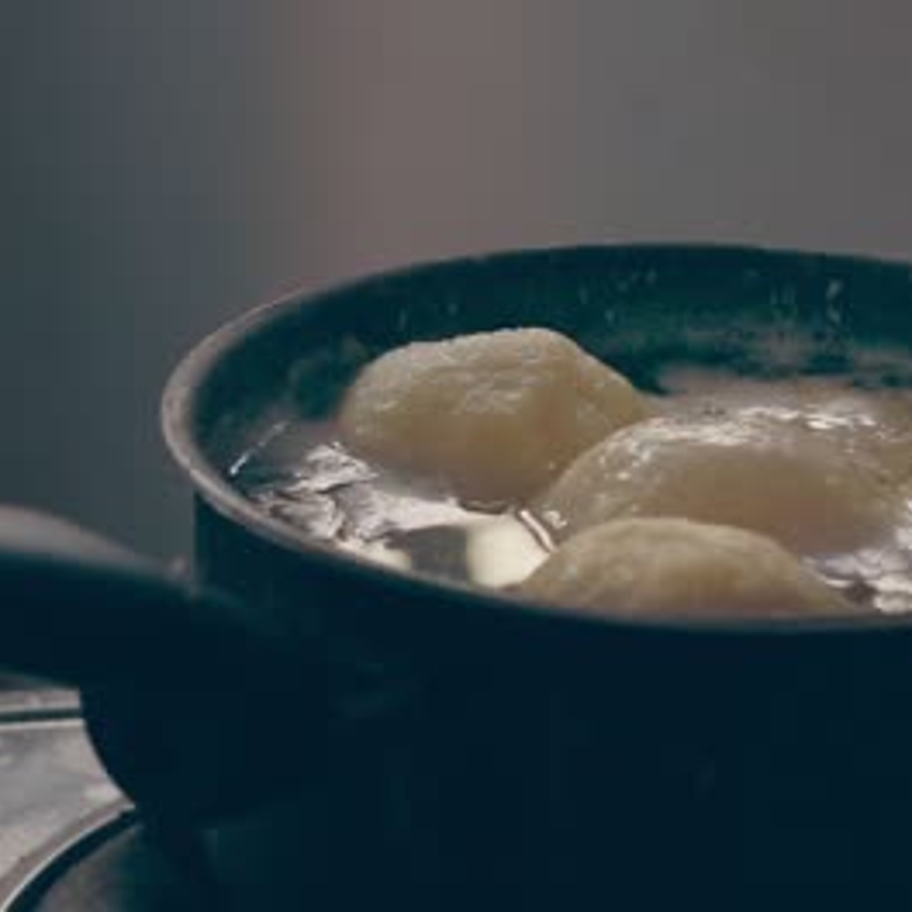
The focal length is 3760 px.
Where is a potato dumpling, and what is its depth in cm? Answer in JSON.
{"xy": [723, 481], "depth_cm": 60.4}
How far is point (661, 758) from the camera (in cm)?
53.1
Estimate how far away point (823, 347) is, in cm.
68.4
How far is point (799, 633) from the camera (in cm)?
52.4
